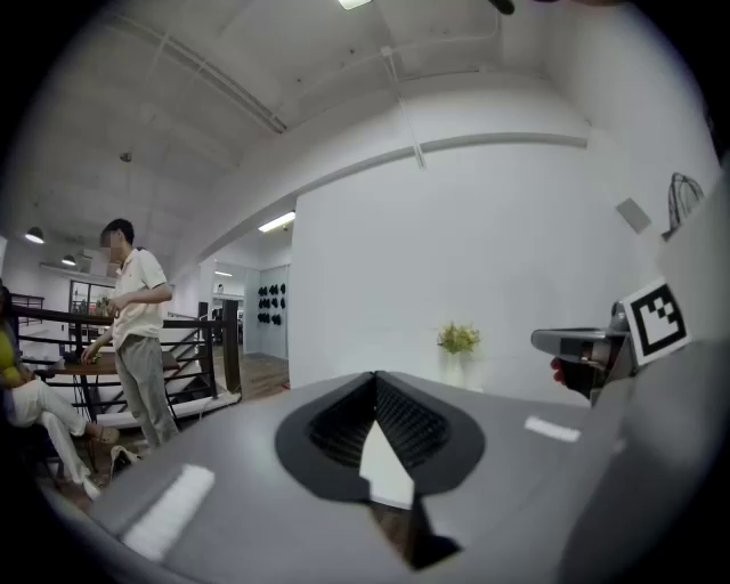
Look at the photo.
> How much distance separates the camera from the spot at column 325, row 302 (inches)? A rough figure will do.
42in.
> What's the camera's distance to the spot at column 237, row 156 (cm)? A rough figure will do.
198cm.
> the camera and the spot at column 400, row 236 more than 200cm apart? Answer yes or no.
No.
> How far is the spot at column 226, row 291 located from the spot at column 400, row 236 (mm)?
4796mm.
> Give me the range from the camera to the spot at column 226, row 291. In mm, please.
3764mm.
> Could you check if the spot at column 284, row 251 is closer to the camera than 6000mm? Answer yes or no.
Yes.
